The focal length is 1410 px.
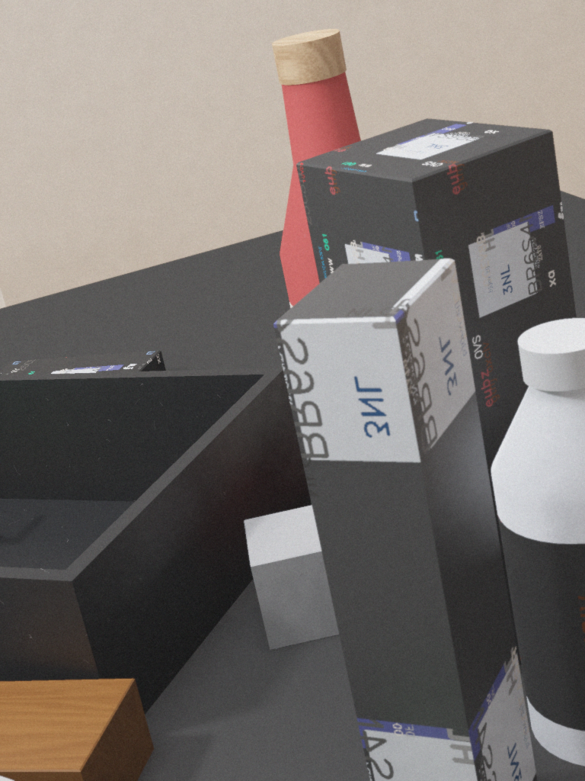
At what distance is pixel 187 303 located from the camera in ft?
3.535

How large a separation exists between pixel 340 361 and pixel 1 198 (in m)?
3.435

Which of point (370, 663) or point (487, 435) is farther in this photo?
point (487, 435)

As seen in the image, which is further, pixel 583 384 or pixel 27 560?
pixel 27 560

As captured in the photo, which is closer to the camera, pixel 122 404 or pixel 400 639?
pixel 400 639

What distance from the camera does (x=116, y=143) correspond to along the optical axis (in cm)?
375.0

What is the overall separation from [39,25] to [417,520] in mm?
3418

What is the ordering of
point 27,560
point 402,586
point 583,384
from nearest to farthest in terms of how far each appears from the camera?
point 402,586
point 583,384
point 27,560

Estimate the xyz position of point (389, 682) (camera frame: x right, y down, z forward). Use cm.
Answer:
(2.9, 8.6, 41.7)

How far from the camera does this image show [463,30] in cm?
400.0

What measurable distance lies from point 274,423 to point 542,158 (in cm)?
22.6

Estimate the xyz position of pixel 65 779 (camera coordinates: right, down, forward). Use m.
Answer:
(-0.079, 0.135, 0.489)

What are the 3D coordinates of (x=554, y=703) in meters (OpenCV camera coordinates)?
(0.090, 0.107, 0.485)

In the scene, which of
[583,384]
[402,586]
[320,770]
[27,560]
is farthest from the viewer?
[27,560]

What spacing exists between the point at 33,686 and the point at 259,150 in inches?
135.38

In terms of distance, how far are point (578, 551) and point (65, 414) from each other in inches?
14.42

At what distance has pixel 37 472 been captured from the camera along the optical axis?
77.4 cm

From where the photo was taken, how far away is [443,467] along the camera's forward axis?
1.295 ft

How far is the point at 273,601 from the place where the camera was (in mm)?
588

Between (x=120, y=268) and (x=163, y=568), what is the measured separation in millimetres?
3319

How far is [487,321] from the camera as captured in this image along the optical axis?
1.652 feet

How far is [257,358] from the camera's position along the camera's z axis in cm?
93.3

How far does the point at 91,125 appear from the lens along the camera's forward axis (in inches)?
146.21
